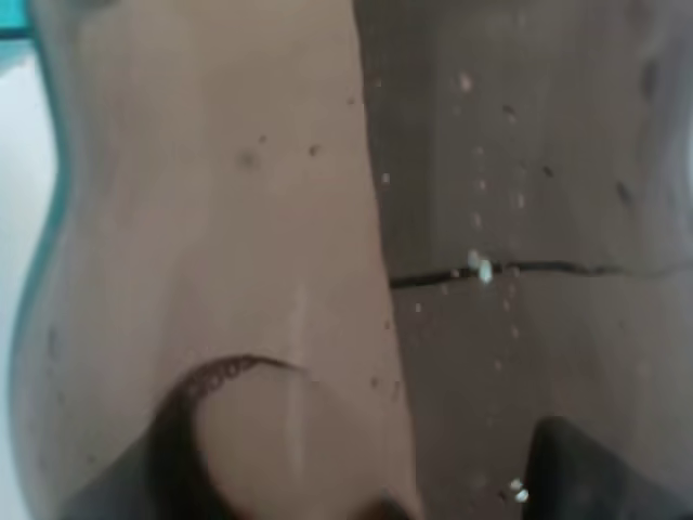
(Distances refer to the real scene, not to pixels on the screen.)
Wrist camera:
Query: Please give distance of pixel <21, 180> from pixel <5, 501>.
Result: 0.091m
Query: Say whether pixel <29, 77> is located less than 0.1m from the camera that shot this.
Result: No
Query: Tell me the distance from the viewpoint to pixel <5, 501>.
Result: 0.185m
